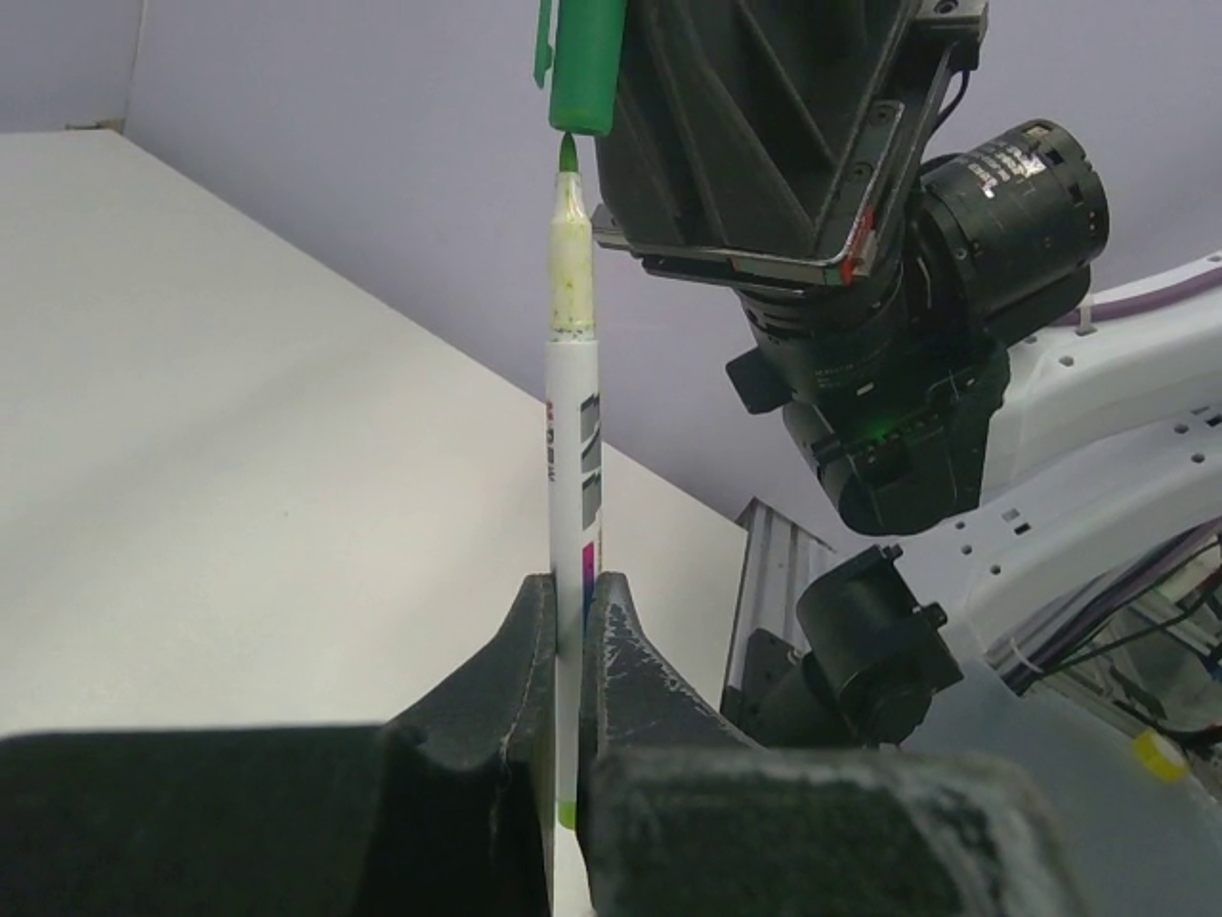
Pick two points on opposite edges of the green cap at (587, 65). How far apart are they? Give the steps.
Real size ≈ 1.5 cm
Opposite edges: (536, 60), (618, 69)
Size in the image = √((618 - 536)² + (69 - 60)²) = 82 px
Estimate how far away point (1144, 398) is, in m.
0.319
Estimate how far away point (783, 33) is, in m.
0.166
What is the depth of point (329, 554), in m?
0.433
